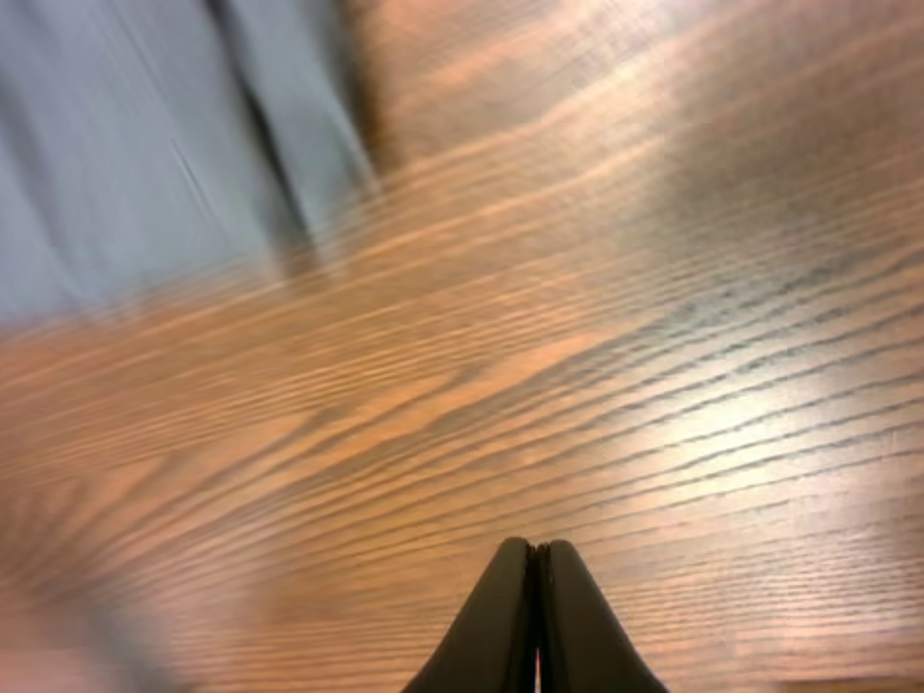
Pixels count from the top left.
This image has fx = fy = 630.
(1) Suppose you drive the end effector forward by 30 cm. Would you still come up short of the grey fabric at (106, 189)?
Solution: Nope.
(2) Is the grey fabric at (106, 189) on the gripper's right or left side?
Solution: Left.
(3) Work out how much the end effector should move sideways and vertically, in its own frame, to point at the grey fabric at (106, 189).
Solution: Left 17.0 cm, then up 2.5 cm.
